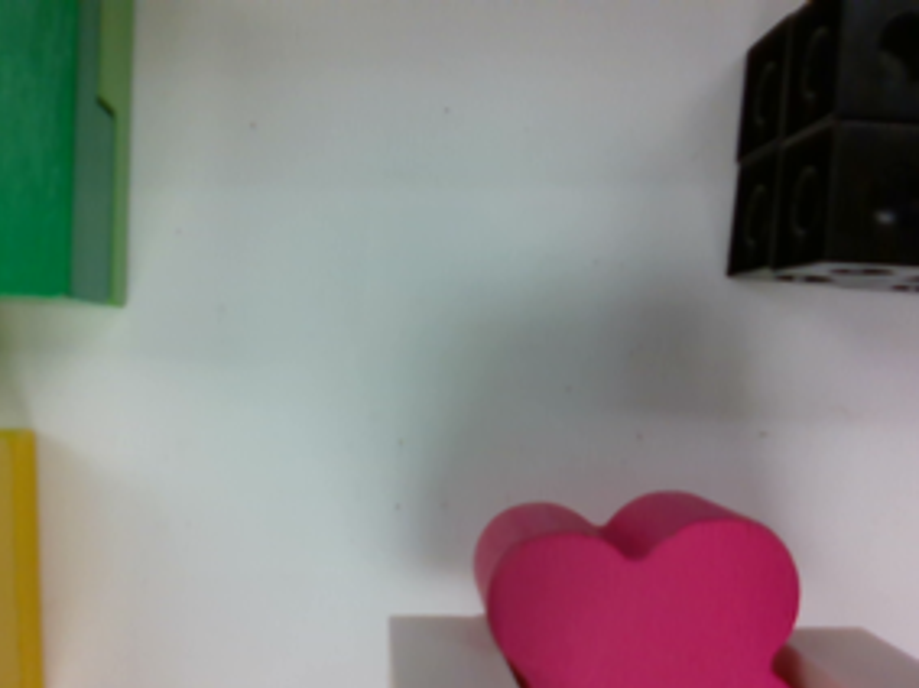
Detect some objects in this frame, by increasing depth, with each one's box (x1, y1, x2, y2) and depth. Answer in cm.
black plastic cube block: [786, 0, 919, 136]; 13.3 cm
black plastic cube block: [773, 123, 919, 289]; 13.4 cm
black plastic cube block: [737, 16, 792, 159]; 15.8 cm
black plastic cube block: [727, 146, 783, 276]; 16.0 cm

